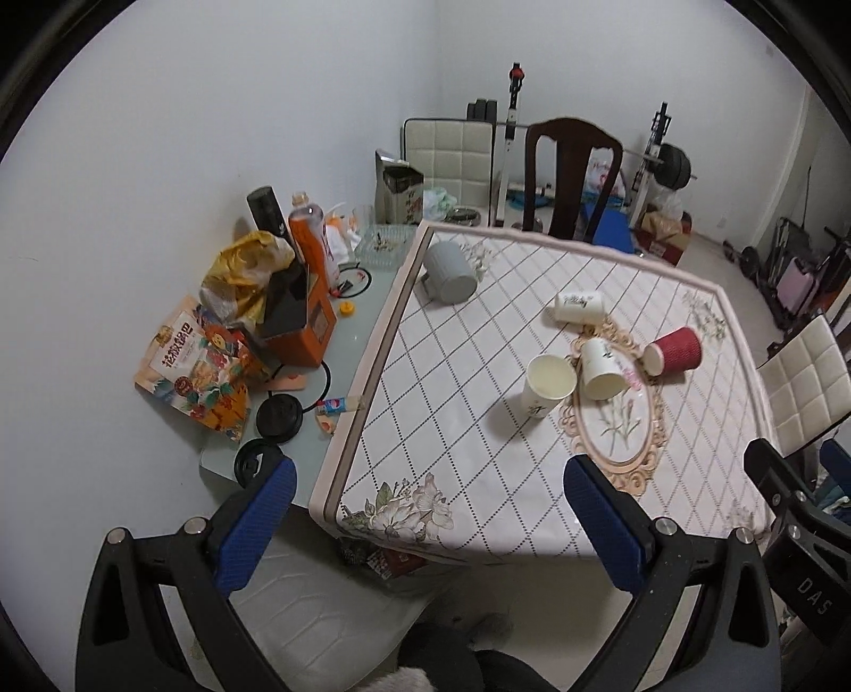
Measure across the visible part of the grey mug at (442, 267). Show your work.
Physical span ~ 12.5 cm
Edge pixels: (431, 246), (461, 302)
Span in pixels = sqrt((461 - 431)**2 + (302 - 246)**2) = 64 px
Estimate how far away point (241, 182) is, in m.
0.477
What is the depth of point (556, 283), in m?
0.661
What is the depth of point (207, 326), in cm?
44.9
